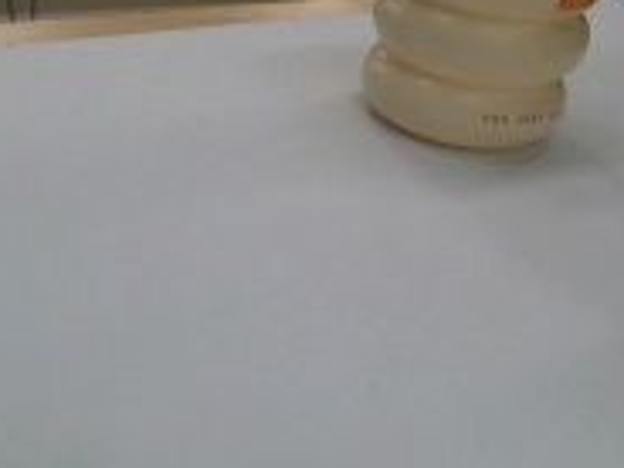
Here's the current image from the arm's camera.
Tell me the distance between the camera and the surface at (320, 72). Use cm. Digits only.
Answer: 43.4
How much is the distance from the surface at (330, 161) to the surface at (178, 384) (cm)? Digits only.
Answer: 16.0
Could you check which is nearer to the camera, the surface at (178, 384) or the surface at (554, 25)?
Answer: surface at (178, 384)
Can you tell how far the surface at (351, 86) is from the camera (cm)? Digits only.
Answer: 42.3
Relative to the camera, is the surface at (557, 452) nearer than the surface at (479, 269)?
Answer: Yes
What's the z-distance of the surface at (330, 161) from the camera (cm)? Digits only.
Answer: 34.1
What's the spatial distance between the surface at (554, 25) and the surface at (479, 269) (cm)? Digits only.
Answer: 12.9
